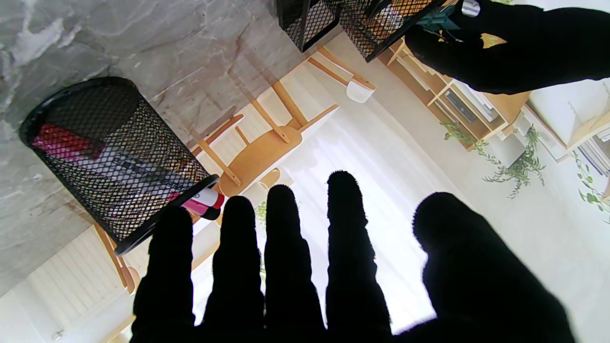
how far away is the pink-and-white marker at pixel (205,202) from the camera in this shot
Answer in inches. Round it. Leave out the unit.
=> 9
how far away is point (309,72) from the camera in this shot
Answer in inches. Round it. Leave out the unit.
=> 20
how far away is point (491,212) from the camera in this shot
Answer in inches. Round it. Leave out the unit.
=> 19
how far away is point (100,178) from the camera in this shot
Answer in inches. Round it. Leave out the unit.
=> 7
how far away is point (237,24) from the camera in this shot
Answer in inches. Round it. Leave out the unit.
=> 9
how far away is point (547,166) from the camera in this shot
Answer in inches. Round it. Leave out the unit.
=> 20
